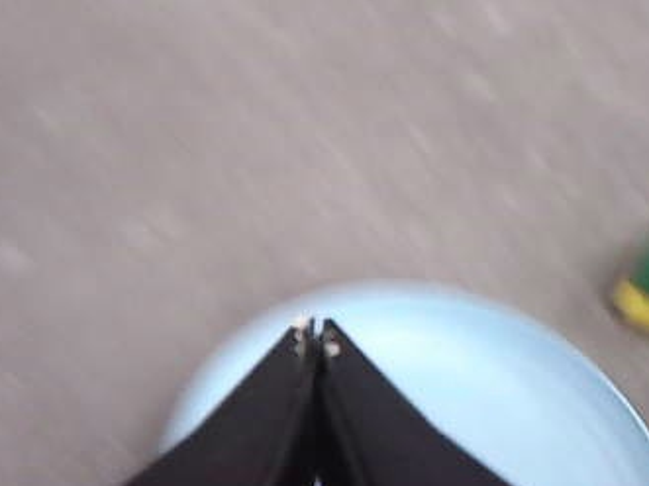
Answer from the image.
distance camera the plate near (499, 402)
In m, please. Leave out the unit.
Answer:
0.411
Point (395, 467) or point (632, 247): which one is nearer the camera?
Answer:
point (395, 467)
Pick the farther one: point (165, 185) or point (2, 30).
Answer:
point (2, 30)
Estimate how far from the lens point (222, 273) is. In m, please. Leave out the unit.
Answer:
0.479
